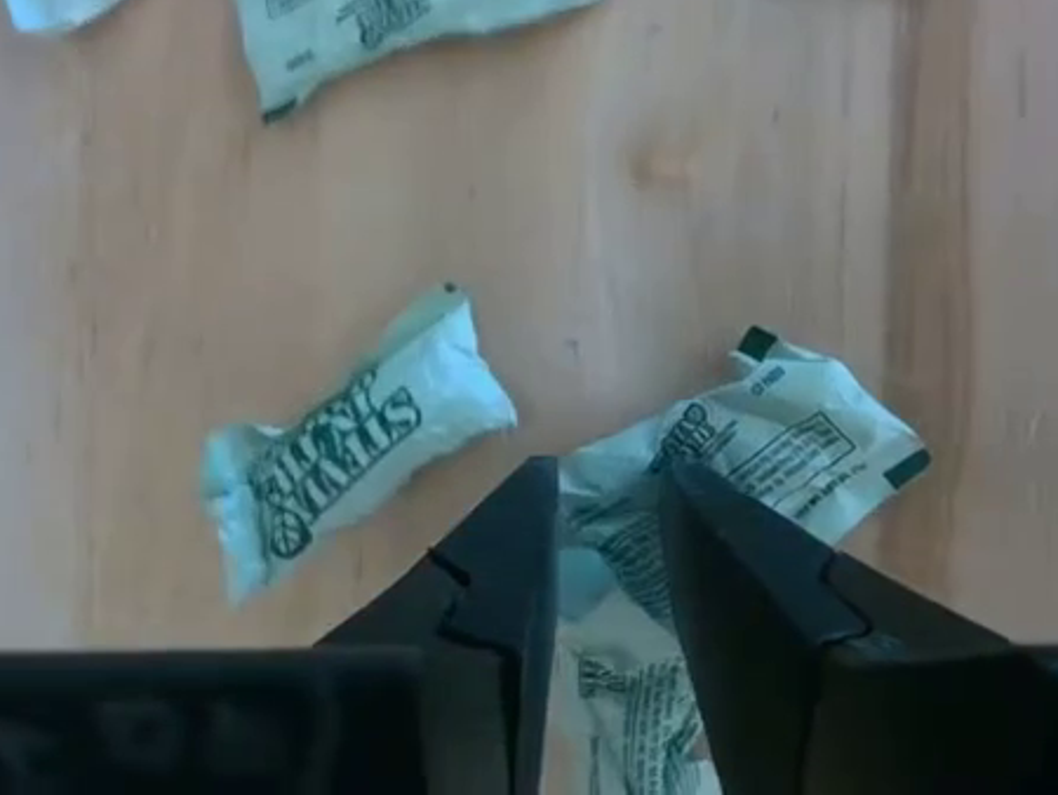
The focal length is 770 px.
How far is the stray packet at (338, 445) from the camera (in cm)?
11.6
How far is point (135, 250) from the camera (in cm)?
13.0
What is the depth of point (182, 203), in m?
0.128
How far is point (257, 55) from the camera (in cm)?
12.0
